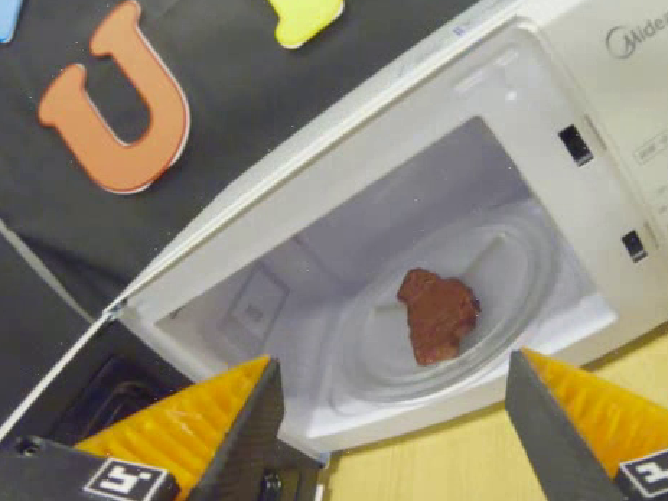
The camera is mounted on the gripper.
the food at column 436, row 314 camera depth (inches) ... 16.7
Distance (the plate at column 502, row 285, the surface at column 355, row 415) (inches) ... 7.3
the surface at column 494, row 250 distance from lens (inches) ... 17.7
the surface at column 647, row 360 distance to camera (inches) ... 10.4
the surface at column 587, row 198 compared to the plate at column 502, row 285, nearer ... surface at column 587, row 198
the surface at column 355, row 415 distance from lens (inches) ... 15.2
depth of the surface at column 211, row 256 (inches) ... 11.1
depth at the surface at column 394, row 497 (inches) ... 12.8
